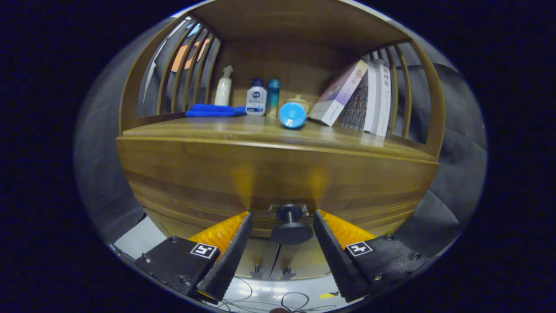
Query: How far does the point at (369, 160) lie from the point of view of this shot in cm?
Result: 11.5 cm.
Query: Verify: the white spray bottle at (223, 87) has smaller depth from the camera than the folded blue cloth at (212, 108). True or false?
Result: False.
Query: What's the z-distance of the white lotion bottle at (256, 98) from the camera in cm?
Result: 39.3 cm.
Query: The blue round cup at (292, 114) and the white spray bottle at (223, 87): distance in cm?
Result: 34.0 cm.
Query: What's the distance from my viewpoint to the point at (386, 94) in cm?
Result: 24.8 cm.
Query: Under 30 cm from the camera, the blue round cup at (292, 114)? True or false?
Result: True.
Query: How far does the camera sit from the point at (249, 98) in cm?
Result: 39.3 cm.
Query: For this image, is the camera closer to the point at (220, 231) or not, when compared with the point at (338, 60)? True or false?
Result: True.
